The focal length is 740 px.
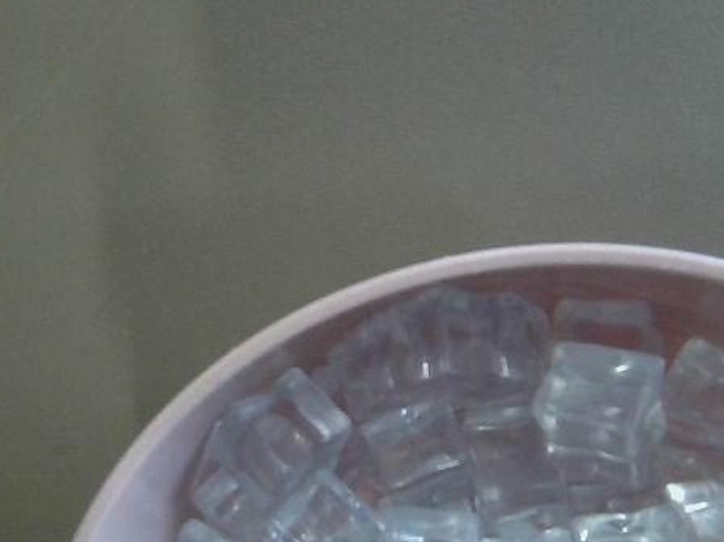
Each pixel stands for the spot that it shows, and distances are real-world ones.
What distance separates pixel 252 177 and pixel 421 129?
0.172 ft

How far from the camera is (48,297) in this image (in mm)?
236

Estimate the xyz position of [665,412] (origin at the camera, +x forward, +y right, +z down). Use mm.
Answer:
(169, 69, 33)

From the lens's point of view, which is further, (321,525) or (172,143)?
(172,143)

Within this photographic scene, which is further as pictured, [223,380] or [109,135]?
[109,135]

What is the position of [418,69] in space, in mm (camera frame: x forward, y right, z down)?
(220, 16, -58)

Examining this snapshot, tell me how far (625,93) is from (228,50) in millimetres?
116

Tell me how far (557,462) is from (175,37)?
0.529 feet

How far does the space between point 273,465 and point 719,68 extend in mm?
164

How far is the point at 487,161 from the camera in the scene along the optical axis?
0.724 ft

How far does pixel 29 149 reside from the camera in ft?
0.759

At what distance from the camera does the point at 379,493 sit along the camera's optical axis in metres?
0.177

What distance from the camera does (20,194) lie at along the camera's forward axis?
0.765ft

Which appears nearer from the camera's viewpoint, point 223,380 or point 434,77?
point 223,380

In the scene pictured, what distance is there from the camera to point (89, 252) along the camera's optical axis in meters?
0.233

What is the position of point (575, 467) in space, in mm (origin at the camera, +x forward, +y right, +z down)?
(165, 48, 44)

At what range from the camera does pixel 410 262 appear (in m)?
0.226

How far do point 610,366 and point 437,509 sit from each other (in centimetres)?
5.4

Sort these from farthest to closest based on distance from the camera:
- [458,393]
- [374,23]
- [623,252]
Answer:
[374,23] > [458,393] > [623,252]

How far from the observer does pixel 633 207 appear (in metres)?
0.219

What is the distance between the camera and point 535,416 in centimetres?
16.0

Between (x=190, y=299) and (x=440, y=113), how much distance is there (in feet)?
0.312

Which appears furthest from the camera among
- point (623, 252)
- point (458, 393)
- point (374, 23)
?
point (374, 23)
